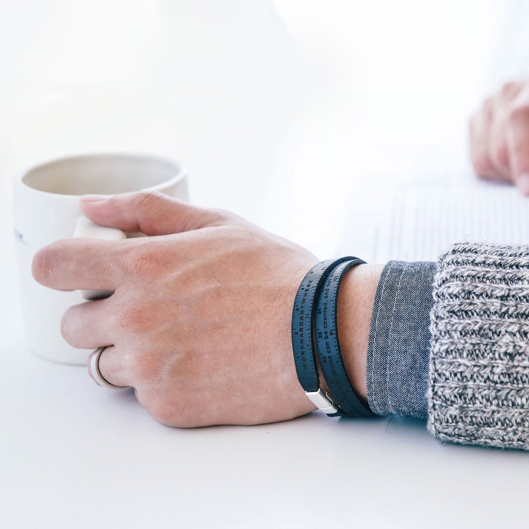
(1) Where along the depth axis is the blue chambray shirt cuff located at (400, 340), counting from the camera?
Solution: 386 mm from the camera.
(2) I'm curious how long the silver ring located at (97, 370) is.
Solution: I'd say 19 mm.
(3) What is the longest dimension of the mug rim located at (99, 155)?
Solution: Estimated 87 mm.
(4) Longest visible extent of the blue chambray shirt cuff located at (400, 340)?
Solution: Approximately 64 mm.
